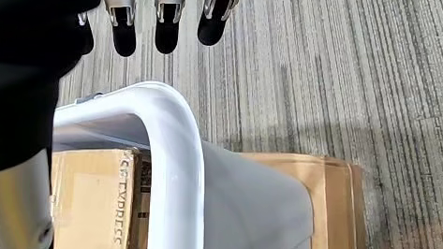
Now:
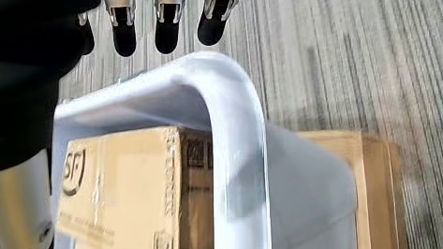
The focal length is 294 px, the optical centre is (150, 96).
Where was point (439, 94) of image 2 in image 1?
[402, 120]
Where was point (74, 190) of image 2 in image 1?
hidden
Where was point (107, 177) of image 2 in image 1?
[62, 195]
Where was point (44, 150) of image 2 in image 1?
on the gripper
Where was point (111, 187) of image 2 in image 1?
[66, 207]
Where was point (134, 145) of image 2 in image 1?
[90, 164]
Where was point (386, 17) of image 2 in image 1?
[356, 41]
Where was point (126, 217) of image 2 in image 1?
[77, 241]
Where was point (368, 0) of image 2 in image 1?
[340, 23]
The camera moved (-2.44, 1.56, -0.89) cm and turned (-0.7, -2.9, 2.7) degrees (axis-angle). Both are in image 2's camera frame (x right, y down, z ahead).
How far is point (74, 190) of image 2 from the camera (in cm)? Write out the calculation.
Same point in image 1: hidden, so can't triangulate
Depth by eye ≈ 39.3 cm
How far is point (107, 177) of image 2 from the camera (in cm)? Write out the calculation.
Same point in image 1: (62, 195)
Lens distortion: small
Without the rotation = (62, 195) rotated by (0.7, 2.9, -2.7) degrees = (83, 193)
Disparity in x = 83 - 107 = -24 px
Pixels from centre = 83 - 150 = -67 px
Depth = (focal length · move right - pixels from centre · move ahead) / disparity = (294 · (-2.44) - (-67) · (-0.89)) / (-24) = (-717.36 - 59.63) / (-24) = -776.99 / (-24) = 32.4 cm
